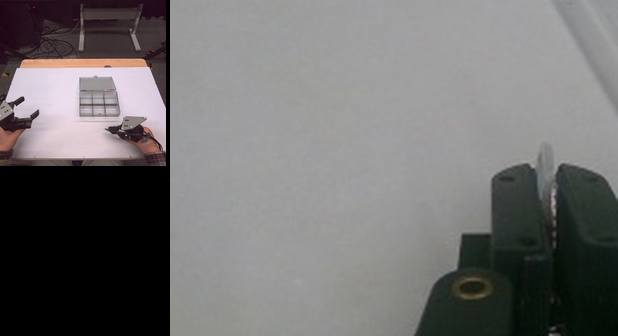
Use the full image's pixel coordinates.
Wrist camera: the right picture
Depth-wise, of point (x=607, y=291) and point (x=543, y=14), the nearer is point (x=607, y=291).
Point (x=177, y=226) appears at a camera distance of 14.5 centimetres.
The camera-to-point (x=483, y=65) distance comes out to 17.1 centimetres.
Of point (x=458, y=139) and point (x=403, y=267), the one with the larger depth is point (x=458, y=139).
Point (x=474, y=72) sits 16.9 centimetres from the camera.
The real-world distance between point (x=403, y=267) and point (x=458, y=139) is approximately 4.5 centimetres.
